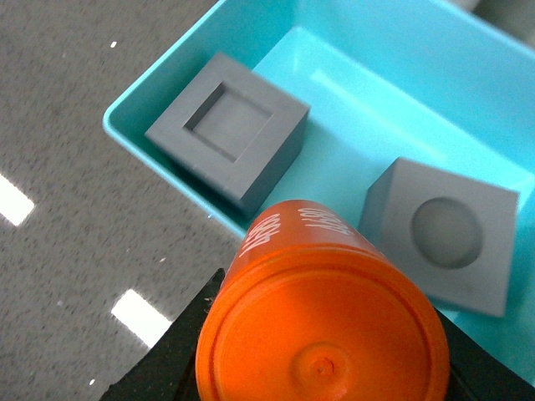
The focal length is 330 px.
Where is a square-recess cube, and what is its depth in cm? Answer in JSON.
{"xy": [232, 129], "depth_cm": 26.3}
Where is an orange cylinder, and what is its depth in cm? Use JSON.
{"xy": [314, 319], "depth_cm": 6.0}
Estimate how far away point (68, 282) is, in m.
0.303
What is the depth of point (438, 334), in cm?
6.0
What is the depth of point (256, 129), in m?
0.260
